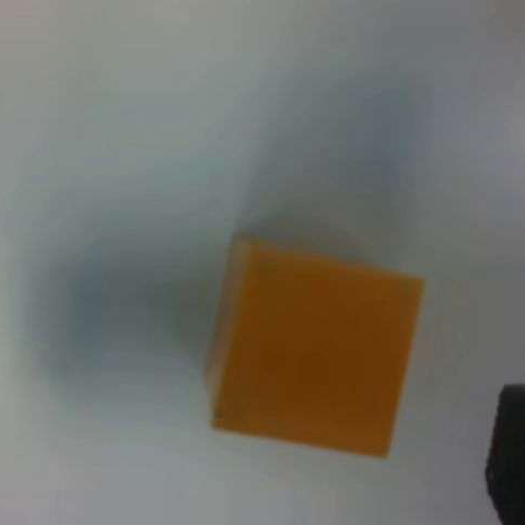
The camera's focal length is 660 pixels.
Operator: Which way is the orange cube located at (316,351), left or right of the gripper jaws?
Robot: right
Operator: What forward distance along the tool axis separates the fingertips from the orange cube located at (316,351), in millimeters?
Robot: 25
